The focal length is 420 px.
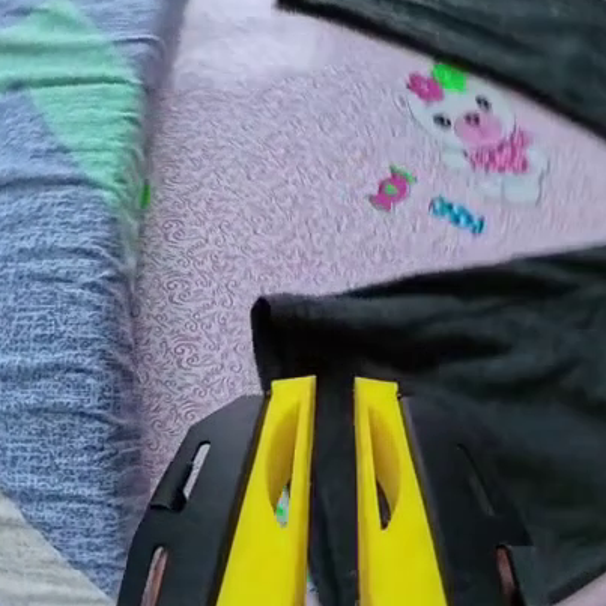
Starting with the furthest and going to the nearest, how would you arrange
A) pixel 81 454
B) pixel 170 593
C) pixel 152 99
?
1. pixel 152 99
2. pixel 81 454
3. pixel 170 593

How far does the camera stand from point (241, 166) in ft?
0.817

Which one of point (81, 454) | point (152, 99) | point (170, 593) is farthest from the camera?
point (152, 99)

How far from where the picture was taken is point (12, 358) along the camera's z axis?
0.517ft

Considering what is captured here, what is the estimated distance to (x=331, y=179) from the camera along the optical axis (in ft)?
0.848

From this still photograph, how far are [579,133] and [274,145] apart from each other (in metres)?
0.271

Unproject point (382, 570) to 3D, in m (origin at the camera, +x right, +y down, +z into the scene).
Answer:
(0.013, 0.046, 0.063)

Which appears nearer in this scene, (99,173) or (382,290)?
(99,173)

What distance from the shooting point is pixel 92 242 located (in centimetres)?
17.5

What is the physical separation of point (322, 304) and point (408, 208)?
0.089 meters

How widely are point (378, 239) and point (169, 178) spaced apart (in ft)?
0.420

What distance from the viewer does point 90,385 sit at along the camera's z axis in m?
0.163

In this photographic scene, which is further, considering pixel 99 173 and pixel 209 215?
pixel 209 215

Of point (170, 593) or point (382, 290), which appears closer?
point (170, 593)

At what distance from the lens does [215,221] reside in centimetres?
23.8

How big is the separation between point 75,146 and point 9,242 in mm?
53

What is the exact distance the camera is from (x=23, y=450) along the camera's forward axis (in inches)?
5.93

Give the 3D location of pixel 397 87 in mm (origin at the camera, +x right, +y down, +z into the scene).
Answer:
(64, -157, 285)

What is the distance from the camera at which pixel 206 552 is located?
0.219 feet

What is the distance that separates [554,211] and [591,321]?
8.9cm

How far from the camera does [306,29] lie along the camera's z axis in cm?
28.2

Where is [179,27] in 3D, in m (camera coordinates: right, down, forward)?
(-0.088, -0.194, 0.264)

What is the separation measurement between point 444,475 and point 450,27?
0.360 meters
